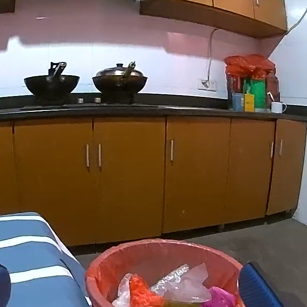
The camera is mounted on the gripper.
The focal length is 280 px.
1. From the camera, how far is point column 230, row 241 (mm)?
1551 millimeters
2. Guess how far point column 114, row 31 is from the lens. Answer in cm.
177.3 centimeters
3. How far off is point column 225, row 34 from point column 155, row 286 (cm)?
210.2 centimeters
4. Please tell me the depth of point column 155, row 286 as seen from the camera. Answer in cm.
48.8 centimeters
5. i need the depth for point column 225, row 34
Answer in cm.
208.3 centimeters
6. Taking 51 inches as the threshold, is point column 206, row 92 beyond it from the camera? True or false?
true
